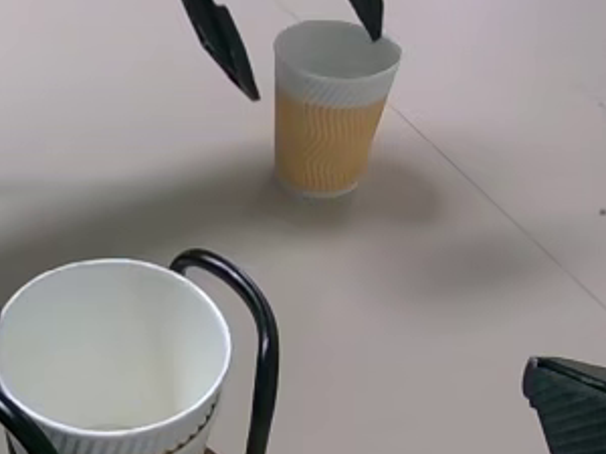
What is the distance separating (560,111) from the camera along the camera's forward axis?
0.609 metres

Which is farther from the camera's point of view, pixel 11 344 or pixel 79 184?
pixel 79 184

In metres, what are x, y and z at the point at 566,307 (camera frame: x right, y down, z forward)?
(0.135, 0.043, 0.444)

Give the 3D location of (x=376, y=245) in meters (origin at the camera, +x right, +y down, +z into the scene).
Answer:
(0.040, 0.011, 0.461)

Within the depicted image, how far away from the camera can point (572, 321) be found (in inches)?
17.14

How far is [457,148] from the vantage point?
1.810ft

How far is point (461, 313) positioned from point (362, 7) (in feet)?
0.546

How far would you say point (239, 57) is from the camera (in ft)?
1.417

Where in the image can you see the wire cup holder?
(269, 360)

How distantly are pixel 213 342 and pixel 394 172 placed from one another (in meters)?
0.300

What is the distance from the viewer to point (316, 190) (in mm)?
488

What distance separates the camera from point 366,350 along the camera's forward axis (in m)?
0.396

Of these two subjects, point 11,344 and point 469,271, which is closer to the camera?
point 11,344

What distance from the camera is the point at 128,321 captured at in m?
0.256

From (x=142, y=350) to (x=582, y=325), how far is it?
0.260 metres

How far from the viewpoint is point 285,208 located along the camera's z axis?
18.68 inches

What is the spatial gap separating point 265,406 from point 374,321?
0.567 feet
